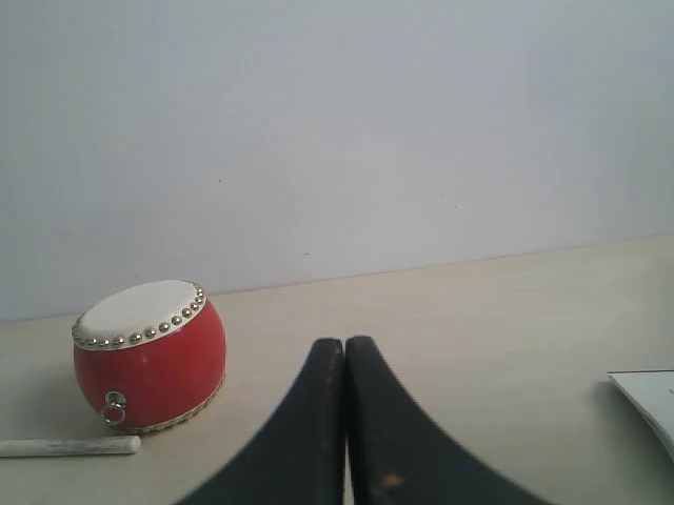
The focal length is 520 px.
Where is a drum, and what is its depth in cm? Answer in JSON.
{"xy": [151, 358], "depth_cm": 45.5}
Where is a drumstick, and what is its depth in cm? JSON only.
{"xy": [68, 446], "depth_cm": 47.3}
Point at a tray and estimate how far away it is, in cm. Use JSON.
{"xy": [647, 400], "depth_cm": 41.7}
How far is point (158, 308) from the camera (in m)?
0.471
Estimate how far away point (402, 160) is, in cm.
64.1
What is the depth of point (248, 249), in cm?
70.1
